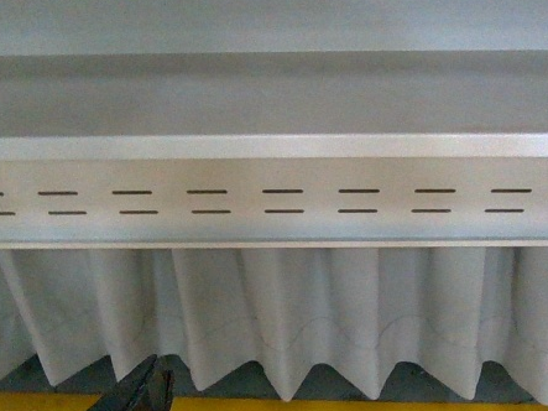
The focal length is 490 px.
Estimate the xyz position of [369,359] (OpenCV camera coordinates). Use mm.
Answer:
(148, 239, 741)

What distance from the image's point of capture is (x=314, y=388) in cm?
78.5

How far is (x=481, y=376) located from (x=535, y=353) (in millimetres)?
98

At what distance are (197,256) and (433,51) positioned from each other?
413 millimetres

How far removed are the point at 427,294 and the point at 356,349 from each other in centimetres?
14.1

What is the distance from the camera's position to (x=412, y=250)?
72.3 centimetres

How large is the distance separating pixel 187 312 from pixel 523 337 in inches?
20.67

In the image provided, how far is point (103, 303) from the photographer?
0.745m

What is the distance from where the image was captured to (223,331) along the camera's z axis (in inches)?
31.75

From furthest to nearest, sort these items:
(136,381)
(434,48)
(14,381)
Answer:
(14,381), (434,48), (136,381)

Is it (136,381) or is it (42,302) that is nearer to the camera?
(136,381)

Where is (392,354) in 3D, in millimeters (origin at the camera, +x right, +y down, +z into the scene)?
(189, 237, 758)

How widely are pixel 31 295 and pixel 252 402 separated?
15.34 inches

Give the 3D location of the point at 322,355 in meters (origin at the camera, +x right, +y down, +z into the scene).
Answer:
(0.077, 0.240, 0.766)

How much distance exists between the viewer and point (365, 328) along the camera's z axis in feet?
2.430

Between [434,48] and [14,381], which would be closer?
[434,48]

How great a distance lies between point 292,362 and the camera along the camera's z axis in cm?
75.2

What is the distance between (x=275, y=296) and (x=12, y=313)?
0.468 meters

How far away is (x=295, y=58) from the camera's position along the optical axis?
0.562 metres

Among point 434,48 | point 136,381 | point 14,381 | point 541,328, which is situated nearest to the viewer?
point 136,381

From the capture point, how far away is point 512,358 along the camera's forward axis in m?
0.732

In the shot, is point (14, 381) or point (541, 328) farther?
point (14, 381)

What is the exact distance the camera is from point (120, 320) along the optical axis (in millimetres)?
770
